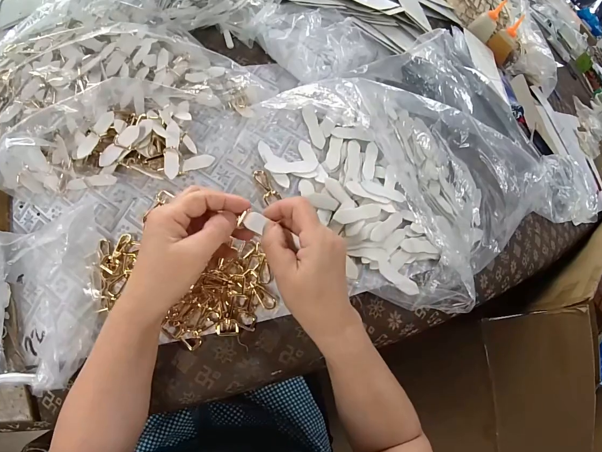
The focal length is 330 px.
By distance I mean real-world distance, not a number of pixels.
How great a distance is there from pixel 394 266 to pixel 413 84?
0.960 ft

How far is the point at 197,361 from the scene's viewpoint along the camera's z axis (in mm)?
311

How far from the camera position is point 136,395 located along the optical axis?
24.2cm

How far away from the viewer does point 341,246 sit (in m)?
0.287

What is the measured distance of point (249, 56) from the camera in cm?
46.6

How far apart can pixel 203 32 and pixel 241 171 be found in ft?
0.949

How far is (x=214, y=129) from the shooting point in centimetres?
40.3

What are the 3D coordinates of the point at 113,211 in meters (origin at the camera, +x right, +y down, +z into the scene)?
(-0.213, -0.020, 0.333)

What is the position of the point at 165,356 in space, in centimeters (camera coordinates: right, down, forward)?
(-13.8, 13.7, 30.5)

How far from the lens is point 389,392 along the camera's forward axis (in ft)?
1.009

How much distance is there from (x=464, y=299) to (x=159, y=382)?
1.179 feet

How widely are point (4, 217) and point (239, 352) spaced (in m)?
0.336

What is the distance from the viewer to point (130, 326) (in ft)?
0.772

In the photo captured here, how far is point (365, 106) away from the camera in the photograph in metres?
0.456

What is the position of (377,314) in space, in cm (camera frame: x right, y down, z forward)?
(9.7, 10.5, 38.6)

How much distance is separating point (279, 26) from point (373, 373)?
491 millimetres

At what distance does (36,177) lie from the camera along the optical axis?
301 millimetres

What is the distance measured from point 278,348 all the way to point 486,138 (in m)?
0.382
